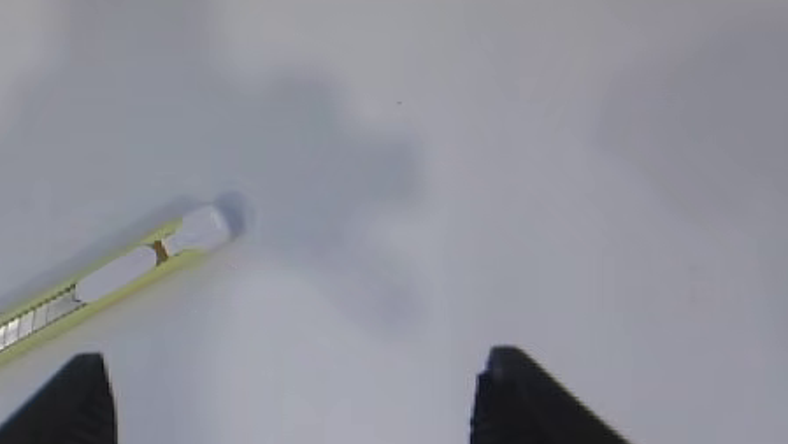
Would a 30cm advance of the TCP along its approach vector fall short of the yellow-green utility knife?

No.

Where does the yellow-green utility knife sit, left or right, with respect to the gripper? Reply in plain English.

For the yellow-green utility knife, it's left.

